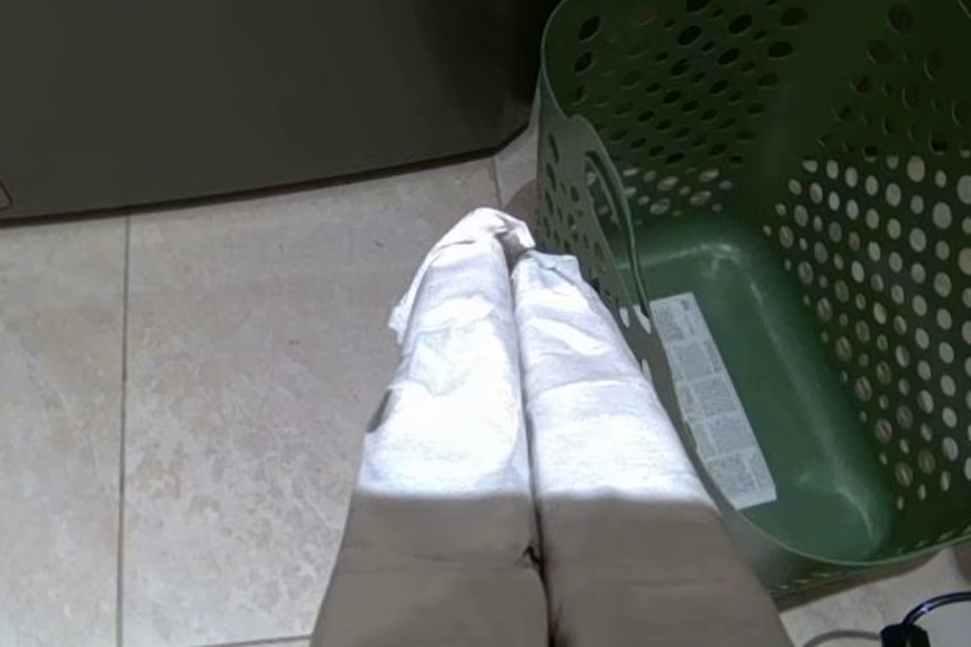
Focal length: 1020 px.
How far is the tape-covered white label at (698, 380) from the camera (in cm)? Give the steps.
Physical size ≈ 18.9 cm
Endpoints: (663, 299), (752, 504)
Size in pixels = √((752 − 663)² + (504 − 299)²) = 223 px
Depth = focal length × physical size ÷ size in pixels = 1020 × 18.9 ÷ 223 = 86.4 cm
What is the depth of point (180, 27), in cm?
72.1
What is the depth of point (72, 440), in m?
0.822
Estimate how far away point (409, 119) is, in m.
0.861
